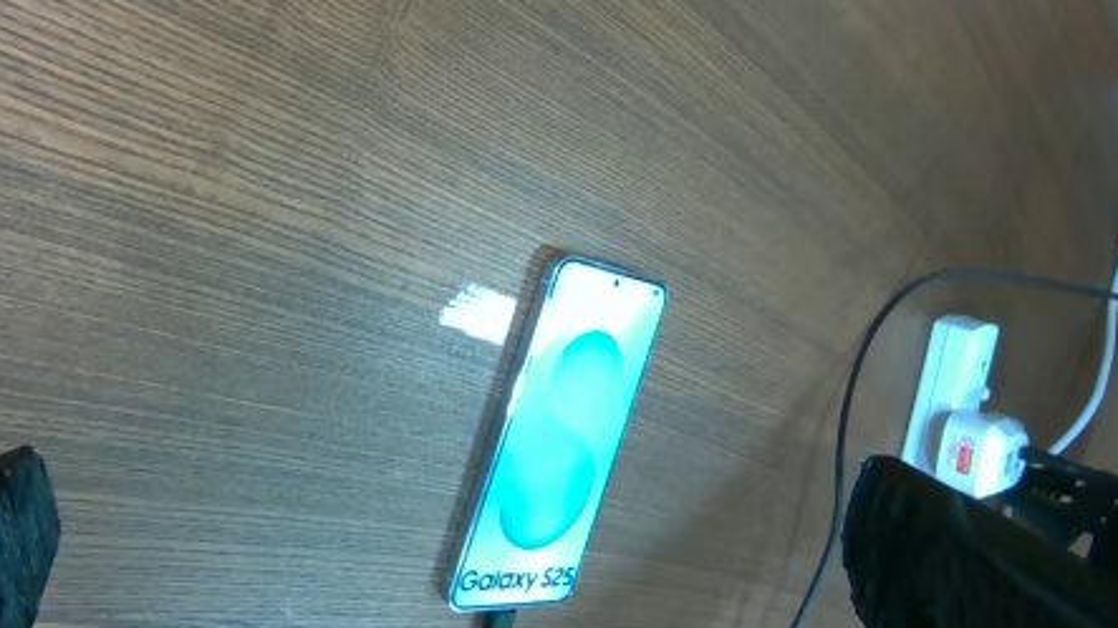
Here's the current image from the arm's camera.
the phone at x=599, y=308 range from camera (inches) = 13.0
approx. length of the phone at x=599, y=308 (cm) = 14.5
